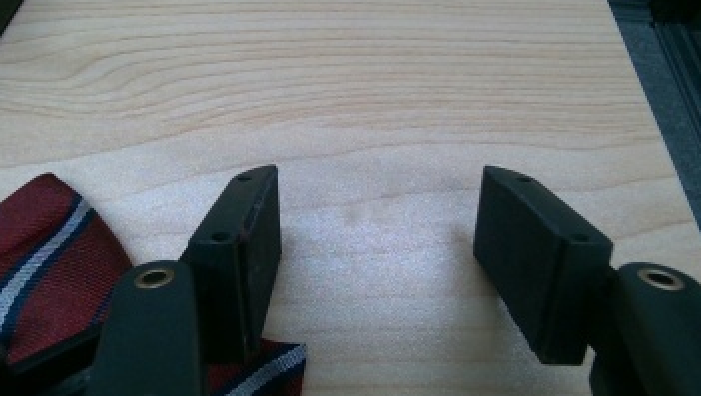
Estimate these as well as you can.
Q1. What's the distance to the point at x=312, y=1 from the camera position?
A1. It's 15.4 centimeters away.

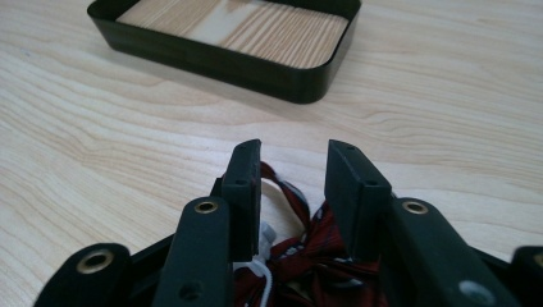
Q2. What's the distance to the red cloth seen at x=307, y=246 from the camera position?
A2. It's 10.4 centimeters away.

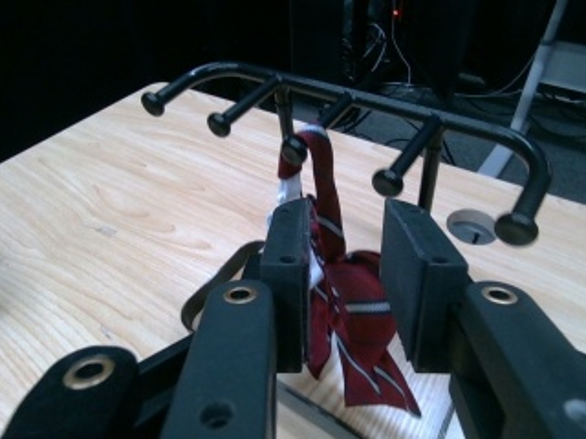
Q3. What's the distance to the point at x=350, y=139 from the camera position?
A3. It's 50.0 centimeters away.

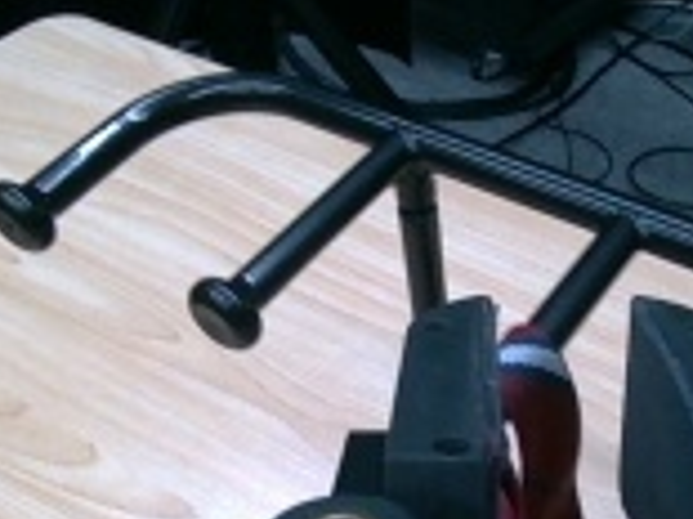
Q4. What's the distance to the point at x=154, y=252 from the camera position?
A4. It's 46.6 centimeters away.

